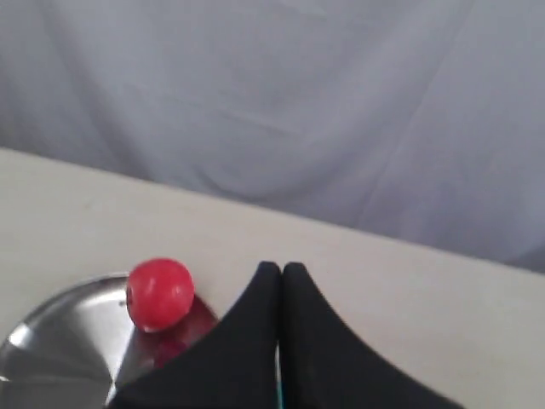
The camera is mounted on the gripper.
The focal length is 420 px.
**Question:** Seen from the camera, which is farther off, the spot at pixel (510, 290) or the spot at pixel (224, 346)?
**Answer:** The spot at pixel (510, 290).

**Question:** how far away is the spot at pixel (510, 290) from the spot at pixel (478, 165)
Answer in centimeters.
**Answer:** 39.8 centimetres.

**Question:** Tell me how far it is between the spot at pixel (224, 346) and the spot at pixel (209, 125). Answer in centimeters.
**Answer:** 98.8 centimetres.

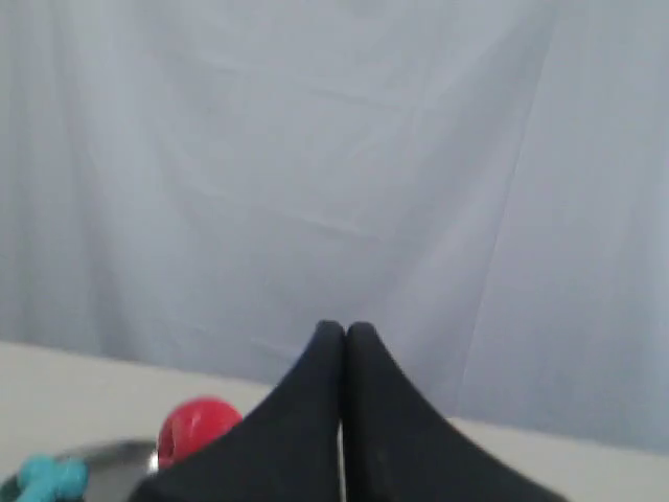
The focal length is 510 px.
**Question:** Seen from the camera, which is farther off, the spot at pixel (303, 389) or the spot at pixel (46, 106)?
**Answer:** The spot at pixel (46, 106).

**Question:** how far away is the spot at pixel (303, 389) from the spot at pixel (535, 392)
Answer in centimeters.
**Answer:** 104.8 centimetres.

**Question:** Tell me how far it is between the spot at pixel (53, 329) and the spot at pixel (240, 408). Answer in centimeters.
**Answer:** 66.3 centimetres.

